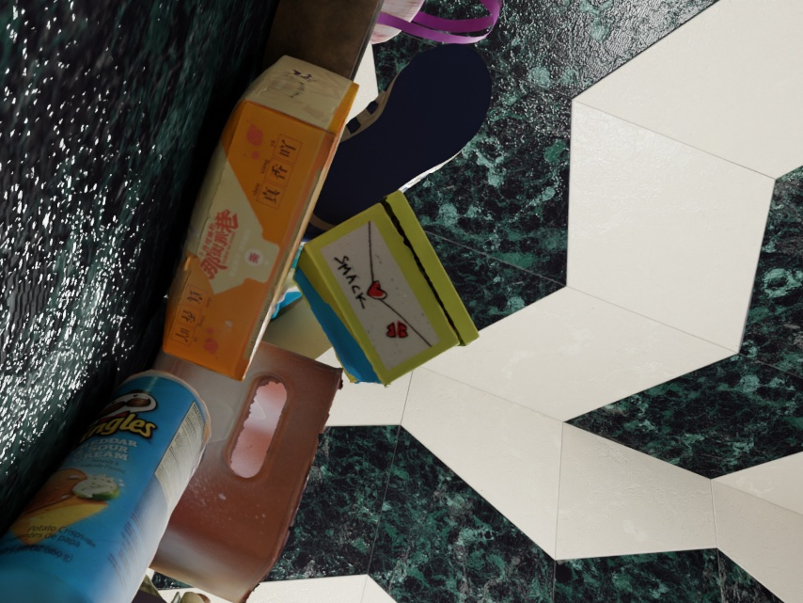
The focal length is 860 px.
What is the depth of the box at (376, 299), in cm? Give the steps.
Edges: (339, 223), (417, 367)
Physical span ≈ 13.1 cm
Span in the image = √((417 - 339)² + (367 - 223)²) = 164 px
Depth = focal length × physical span / span in the image = 860 × 13.1 / 164 = 68.7 cm
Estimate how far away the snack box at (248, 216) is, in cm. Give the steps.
Edges: (309, 62), (196, 365)
Physical span ≈ 23.3 cm
Span in the image = √((309 - 196)² + (365 - 62)²) = 323 px
Depth = focal length × physical span / span in the image = 860 × 23.3 / 323 = 62.0 cm
